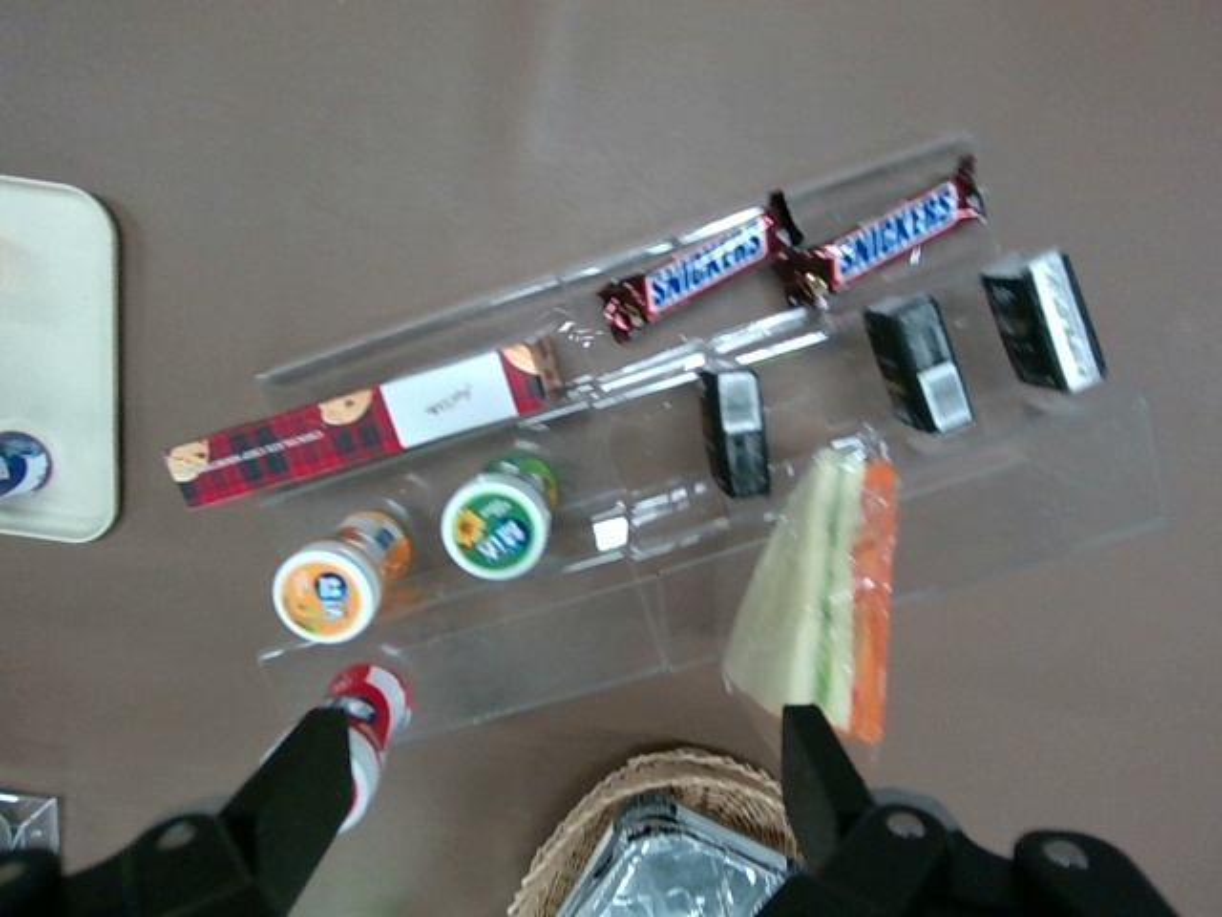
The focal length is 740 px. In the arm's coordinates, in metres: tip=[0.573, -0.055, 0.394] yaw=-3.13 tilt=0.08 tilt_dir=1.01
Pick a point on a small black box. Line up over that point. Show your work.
Small black box: at (905, 325)
Where the gripper would land: (631, 428)
Error right in the picture ≈ 0.151 m
Error up in the picture ≈ 0.074 m
Picture right, in the arm's axes = (cos(yaw), sin(yaw)) = (cos(-3.13), sin(-3.13)) = (-1.000, -0.012)
Picture up, in the arm's axes = (-sin(yaw), cos(yaw)) = (0.012, -1.000)
Move = error right × picture right + error up × picture up = 0.151 × (-1.000, -0.012) + 0.074 × (0.012, -1.000) = (-0.150, -0.076) m
New position = tip + move = (0.573, -0.055) + (-0.150, -0.076) = (0.423, -0.131) m
Distance to move = √((-0.150)² + (-0.076)²) = 0.168 m
Lined up already (within 0.02 m)? 0.168 ≥ 0.02, so no
